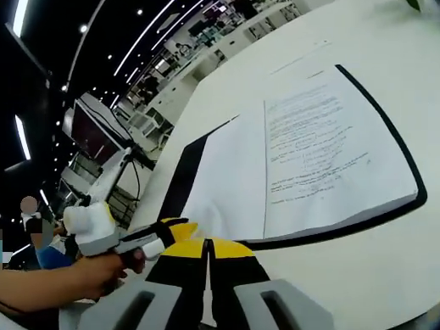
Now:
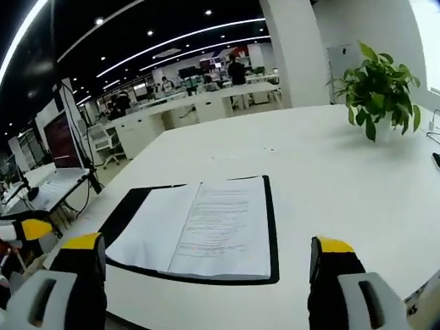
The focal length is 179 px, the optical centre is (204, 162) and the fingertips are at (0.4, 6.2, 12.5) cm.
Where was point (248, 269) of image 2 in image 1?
[388, 189]
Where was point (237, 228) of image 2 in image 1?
[343, 133]
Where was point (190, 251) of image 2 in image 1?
[288, 192]
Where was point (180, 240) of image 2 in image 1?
[268, 181]
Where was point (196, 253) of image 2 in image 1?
[298, 192]
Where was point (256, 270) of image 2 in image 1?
[399, 187]
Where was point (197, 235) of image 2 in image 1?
[291, 163]
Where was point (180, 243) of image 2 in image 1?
[269, 185]
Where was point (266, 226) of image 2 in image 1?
[379, 117]
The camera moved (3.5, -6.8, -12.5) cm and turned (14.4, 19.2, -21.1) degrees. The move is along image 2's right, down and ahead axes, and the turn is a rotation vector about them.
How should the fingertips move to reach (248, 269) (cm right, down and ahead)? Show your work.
Same point in image 1: (388, 189)
Lens distortion: too large to triangulate
Estimated depth ≈ 25.4 cm
Right of the camera ≈ 7.3 cm
Down from the camera ≈ 17.8 cm
From the fingertips = (right, down, depth) - fingertips = (7.3, 17.8, 25.4) - (0.4, 6.2, 12.5) = (6.9, 11.6, 12.9) cm
Would closing now pinch that exact spot? no
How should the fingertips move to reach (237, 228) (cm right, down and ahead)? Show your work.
Same point in image 1: (343, 133)
Lens distortion: too large to triangulate
Estimated depth ≈ 34.6 cm
Right of the camera ≈ 6.8 cm
Down from the camera ≈ 13.6 cm
From the fingertips = (right, down, depth) - fingertips = (6.8, 13.6, 34.6) - (0.4, 6.2, 12.5) = (6.4, 7.4, 22.1) cm
Would closing now pinch that exact spot? no
